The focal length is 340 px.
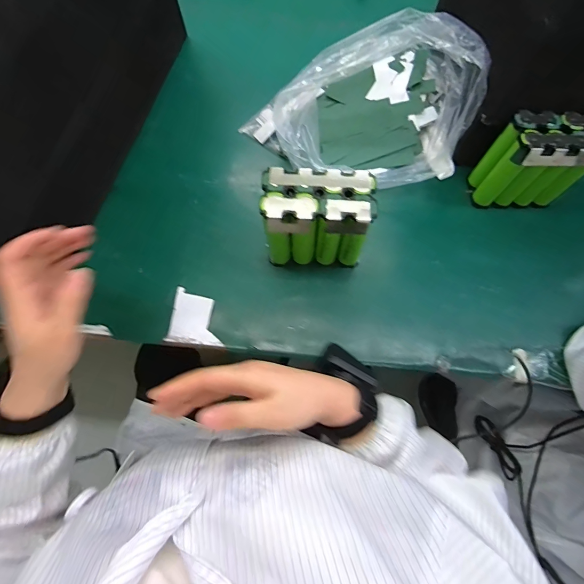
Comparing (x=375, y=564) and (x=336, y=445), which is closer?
(x=375, y=564)

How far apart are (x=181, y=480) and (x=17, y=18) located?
0.497m

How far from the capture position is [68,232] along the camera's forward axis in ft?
1.130

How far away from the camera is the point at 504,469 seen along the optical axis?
0.619 m

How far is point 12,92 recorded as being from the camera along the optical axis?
409 millimetres

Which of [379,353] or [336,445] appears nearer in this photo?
[336,445]

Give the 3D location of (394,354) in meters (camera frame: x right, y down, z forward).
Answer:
(0.150, 0.090, 0.485)

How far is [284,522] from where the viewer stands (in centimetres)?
26.5

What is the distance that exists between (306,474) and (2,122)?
0.514 metres

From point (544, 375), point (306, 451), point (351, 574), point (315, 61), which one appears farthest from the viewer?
point (315, 61)

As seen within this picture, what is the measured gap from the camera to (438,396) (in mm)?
986

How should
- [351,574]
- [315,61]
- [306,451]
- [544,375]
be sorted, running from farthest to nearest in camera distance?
[315,61]
[544,375]
[306,451]
[351,574]

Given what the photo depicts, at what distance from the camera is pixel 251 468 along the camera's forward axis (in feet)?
1.012

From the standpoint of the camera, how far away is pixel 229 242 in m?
0.541

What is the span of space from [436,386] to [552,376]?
1.947 feet

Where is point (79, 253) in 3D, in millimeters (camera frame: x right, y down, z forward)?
(-222, -41, 377)

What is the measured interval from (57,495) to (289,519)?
0.861 ft

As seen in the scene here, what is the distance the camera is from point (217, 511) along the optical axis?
280 millimetres

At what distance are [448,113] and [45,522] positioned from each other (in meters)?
0.734

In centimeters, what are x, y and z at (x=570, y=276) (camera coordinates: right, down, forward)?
(44.9, -2.5, 51.4)

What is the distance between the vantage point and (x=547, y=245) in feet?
1.750

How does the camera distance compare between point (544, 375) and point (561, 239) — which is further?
point (561, 239)

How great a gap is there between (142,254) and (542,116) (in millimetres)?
603
